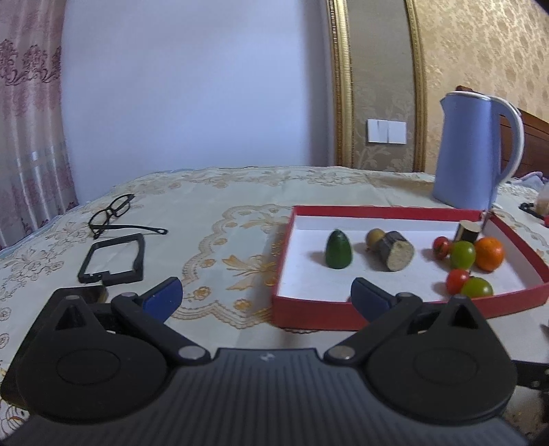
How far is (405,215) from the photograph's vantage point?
1.054ft

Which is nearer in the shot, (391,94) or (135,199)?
(135,199)

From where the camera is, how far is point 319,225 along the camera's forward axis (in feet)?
1.127

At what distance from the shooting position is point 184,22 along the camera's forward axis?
30.33 inches

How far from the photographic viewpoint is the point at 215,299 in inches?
8.93

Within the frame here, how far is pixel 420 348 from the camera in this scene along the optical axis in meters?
0.055

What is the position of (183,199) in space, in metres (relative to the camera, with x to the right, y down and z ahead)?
(-0.174, -0.038, 0.506)

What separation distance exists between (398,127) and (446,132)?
52.1 cm

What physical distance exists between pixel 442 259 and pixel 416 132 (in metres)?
0.835

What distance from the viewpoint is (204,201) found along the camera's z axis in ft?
1.601

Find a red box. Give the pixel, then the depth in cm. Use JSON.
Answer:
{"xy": [308, 314], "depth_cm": 17.9}

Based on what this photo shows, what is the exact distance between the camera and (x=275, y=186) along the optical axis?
54.5 centimetres

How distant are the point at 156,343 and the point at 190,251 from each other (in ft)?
0.844

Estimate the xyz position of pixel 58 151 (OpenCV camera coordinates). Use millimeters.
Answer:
(-1004, -317, 886)

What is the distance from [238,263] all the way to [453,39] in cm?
135.6

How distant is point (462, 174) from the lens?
37.8cm

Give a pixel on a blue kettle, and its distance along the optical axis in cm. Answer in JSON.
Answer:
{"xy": [473, 151], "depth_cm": 35.0}

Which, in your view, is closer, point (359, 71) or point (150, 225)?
point (150, 225)

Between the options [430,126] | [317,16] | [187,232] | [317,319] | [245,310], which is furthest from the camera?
[430,126]
